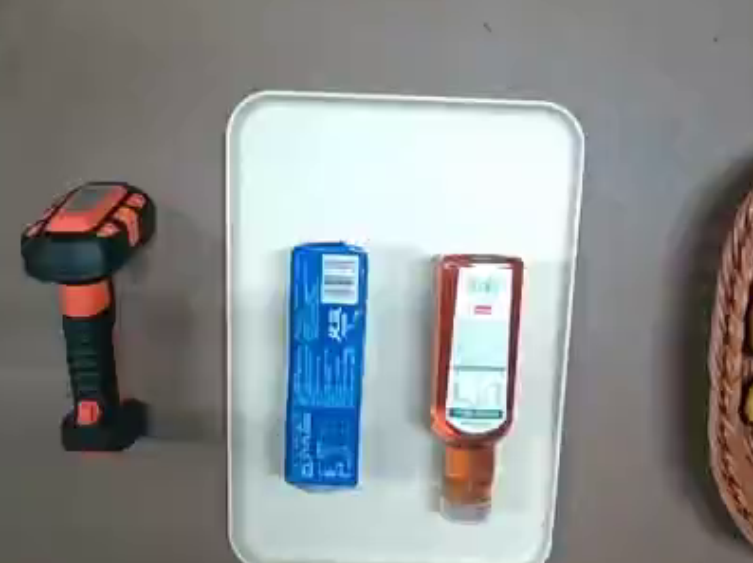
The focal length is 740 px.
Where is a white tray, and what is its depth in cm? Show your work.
Pixel: (416, 181)
Edge pixels: (228, 329), (566, 343)
Size in pixels = √((566 - 228)² + (343 - 329)²) = 338 px
Actual size ≈ 26.6 cm
Distance from the camera = focal length · actual size / size in pixels = 740 · 26.6 / 338 = 58.2 cm
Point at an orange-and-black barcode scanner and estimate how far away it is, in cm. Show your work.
Pixel: (101, 222)
Edge pixels: (88, 184), (88, 450)
Size in pixels = 450 - 184 = 266 px
Actual size ≈ 19.5 cm
Distance from the camera = focal length · actual size / size in pixels = 740 · 19.5 / 266 = 54.2 cm
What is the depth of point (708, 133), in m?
0.547
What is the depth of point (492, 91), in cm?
54.2
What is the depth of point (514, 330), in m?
0.519
